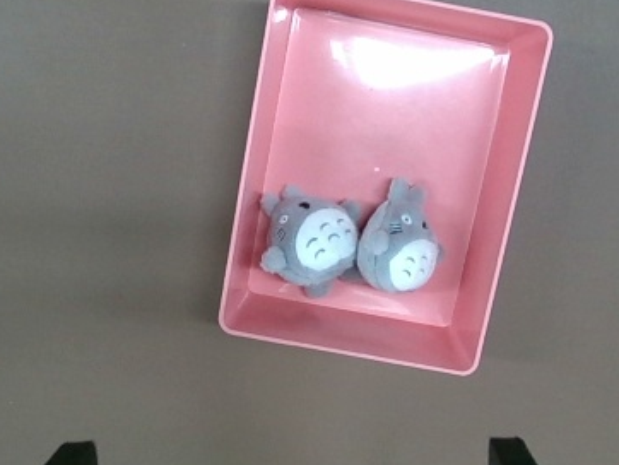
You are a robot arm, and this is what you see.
Depth ordering question: the surface at (476, 303) in front of the surface at (265, 464) relative to the camera? True or false?
Answer:
True.
The surface at (117, 450) is it farther from camera than the surface at (436, 258)? True or false?
Answer:
True.
The surface at (265, 464) to the surface at (476, 303), how far, in m? A rough figure will do. Tell me briefly.
Answer:
I'd say 0.30 m.
Tell me the distance between the camera and the surface at (566, 89). Answer in m. A rough figure will do. Tell me briefly.
Answer:
Looks like 0.64 m.
How far away from the viewer does the surface at (467, 330) sit, in m? A rough figure will do. Tell me briefly.
Answer:
Estimated at 0.65 m.
What distance separates the surface at (195, 455) from the camera, in m? A rough figure will do. Tell me briefly.
Answer:
That's 0.75 m.
